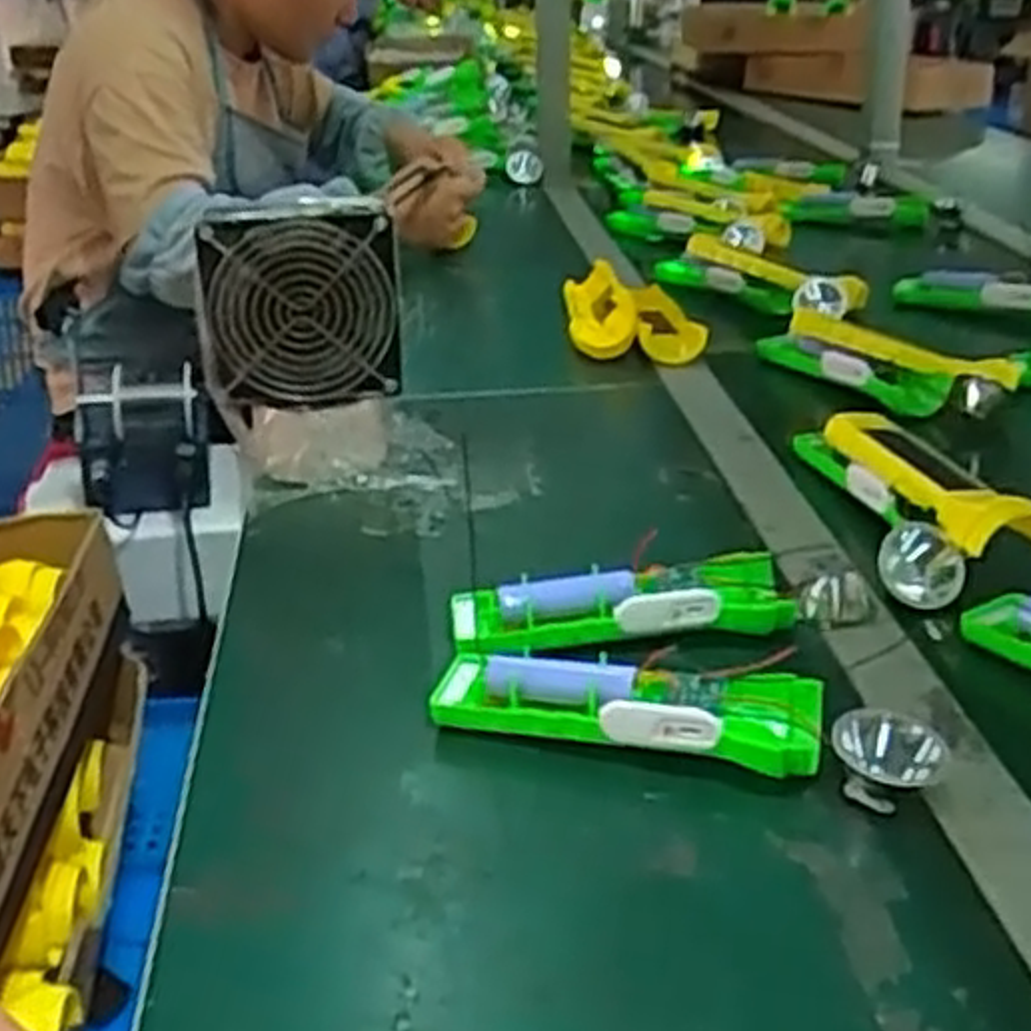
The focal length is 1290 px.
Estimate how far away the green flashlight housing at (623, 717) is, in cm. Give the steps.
Opposite edges: (427, 702), (822, 730)
True size: about 17.1 cm
Size in the image = sqrt((822 - 427)^2 + (730 - 702)^2) = 396 px
Distance from the camera = focal length * true size / size in the image = 1290 * 17.1 / 396 = 55.7 cm
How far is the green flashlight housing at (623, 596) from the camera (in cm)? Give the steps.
Opposite edges: (451, 624), (796, 600)
True size: about 16.9 cm
Size in the image = sqrt((796 - 451)^2 + (624 - 600)^2) = 346 px
Distance from the camera = focal length * true size / size in the image = 1290 * 16.9 / 346 = 63.0 cm
